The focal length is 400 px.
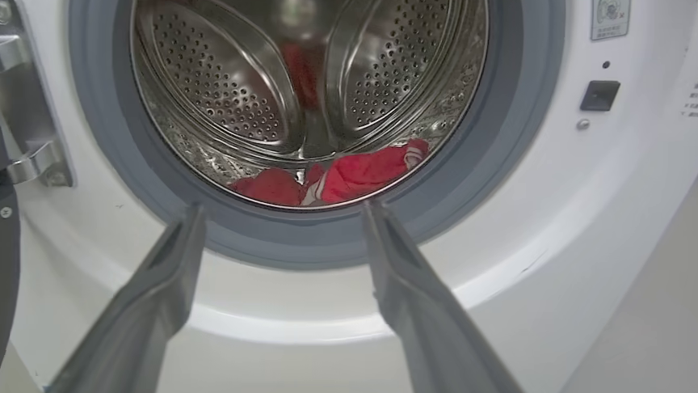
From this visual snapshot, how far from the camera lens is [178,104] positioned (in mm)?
629

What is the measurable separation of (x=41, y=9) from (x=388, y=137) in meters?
0.544

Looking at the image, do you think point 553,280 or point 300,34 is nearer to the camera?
point 553,280

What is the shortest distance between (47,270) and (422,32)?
1.999ft

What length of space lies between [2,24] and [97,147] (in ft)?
0.328

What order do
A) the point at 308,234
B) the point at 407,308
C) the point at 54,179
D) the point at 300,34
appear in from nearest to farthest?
the point at 407,308
the point at 54,179
the point at 308,234
the point at 300,34

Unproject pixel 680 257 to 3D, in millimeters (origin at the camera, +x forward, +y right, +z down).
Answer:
(938, 706, 131)

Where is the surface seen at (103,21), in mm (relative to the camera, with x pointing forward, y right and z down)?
(237, -159, -114)

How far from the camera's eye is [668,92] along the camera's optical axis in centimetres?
29.8

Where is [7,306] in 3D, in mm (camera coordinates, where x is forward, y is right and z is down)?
(247, -238, 78)

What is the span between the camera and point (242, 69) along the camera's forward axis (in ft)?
2.071

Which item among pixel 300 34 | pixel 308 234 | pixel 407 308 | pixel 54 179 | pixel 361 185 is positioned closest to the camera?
pixel 407 308

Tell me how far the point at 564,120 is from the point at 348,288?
0.229 metres

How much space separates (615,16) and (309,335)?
35.8cm

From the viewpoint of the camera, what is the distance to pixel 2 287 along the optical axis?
9.47 inches

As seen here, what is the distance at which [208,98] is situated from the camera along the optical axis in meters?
0.650

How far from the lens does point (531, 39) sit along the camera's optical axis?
28.1 cm

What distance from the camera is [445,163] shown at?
1.254 ft

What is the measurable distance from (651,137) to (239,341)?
38.4 cm

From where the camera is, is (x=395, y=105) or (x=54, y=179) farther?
(x=395, y=105)

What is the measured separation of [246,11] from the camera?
575mm

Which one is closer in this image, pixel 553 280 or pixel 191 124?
pixel 553 280

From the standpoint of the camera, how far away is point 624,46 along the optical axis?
11.58 inches
